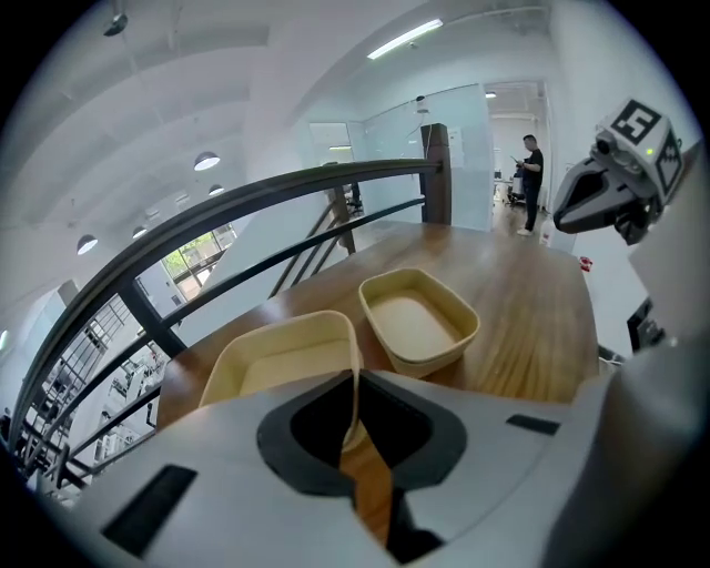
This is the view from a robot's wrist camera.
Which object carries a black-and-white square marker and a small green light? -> It is another robotic gripper.
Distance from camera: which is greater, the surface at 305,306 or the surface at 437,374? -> The surface at 305,306
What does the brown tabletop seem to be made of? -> The tabletop seems to be made of wood.
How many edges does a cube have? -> Twelve edges
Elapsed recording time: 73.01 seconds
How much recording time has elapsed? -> The elapsed recording time is 73.01 seconds.
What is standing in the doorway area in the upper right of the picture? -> A person in dark clothes
